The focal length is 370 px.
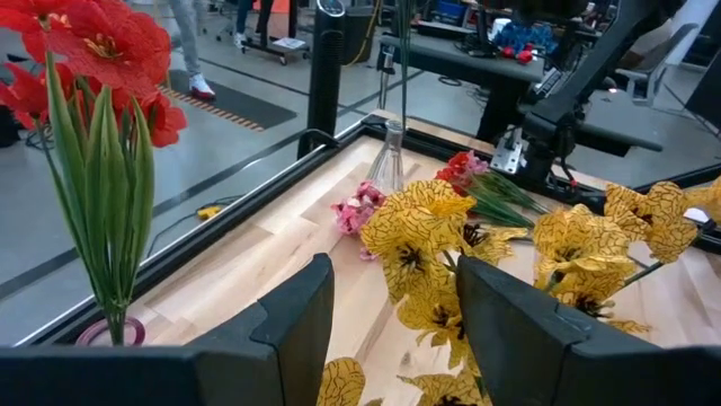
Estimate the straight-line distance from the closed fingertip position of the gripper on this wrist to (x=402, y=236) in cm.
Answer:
1.2

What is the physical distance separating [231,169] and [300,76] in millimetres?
2105

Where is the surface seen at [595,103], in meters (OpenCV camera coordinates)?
(0.719, -0.321, 1.123)

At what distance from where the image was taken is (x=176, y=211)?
1864mm

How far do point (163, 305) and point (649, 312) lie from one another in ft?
1.996

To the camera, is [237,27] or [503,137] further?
[237,27]

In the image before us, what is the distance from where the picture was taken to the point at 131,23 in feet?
0.482

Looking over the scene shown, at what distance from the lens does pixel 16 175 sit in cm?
185.6

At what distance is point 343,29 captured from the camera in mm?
1559

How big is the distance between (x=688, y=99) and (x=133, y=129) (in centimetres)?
643.9

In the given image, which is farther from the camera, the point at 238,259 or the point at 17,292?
the point at 17,292

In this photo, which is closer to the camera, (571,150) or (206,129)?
(571,150)

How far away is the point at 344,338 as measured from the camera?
0.386 meters

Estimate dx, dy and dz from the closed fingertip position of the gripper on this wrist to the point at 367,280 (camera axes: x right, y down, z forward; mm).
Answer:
(-5, 74, 352)

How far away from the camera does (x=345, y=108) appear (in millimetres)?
3294

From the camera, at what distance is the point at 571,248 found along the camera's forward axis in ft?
0.360

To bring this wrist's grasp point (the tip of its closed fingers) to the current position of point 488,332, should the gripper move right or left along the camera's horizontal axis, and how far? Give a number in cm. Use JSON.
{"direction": "right", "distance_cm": 1.9}

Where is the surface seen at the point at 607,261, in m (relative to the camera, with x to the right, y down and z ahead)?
(0.069, 0.015, 0.102)

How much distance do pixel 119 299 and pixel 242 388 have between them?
0.228 metres

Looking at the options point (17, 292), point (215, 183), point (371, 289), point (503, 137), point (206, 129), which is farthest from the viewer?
point (206, 129)

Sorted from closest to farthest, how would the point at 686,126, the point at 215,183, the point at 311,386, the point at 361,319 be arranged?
the point at 311,386 → the point at 361,319 → the point at 215,183 → the point at 686,126

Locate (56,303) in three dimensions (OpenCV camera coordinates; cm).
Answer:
(-110.4, 34.9, 129.7)

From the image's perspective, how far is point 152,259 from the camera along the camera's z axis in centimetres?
41.5

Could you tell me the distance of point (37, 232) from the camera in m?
1.565

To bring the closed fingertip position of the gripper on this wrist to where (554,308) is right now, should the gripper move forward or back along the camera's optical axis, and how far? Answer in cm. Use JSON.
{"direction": "back", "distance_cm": 3.9}

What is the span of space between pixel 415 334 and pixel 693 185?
1.846ft
